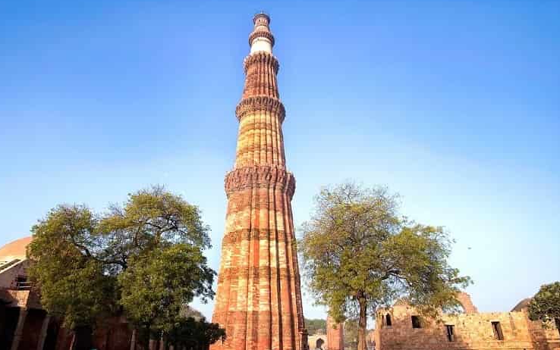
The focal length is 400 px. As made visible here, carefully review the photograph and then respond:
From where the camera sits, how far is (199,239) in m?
22.0

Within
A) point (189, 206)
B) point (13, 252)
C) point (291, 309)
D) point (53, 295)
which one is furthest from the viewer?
point (13, 252)

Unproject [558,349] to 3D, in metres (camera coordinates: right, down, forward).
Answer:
(23.93, 15.06, 34.98)

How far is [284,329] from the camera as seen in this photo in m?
32.9

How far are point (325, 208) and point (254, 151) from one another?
16241 mm

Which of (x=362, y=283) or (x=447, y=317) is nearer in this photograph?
(x=362, y=283)

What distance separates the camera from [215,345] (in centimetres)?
3326

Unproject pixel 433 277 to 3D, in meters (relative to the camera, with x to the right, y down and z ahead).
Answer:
(8.74, 5.87, 22.91)

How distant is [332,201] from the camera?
1011 inches

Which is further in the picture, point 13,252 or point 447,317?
point 13,252

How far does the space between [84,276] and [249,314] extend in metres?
16.8

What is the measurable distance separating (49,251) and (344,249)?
53.4 ft

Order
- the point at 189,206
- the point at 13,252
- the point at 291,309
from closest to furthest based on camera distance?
the point at 189,206 < the point at 291,309 < the point at 13,252

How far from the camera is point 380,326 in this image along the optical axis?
38.3 m

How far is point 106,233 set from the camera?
2044cm

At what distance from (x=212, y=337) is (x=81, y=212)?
11145 millimetres

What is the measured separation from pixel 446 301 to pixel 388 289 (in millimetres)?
3122

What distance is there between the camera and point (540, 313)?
84.4ft

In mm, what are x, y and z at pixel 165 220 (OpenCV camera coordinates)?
(-6417, 2584, 21871)

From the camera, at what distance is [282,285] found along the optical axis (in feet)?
113

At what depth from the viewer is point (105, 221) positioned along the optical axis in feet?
66.9

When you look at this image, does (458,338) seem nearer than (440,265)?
No

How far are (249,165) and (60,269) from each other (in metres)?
21.8
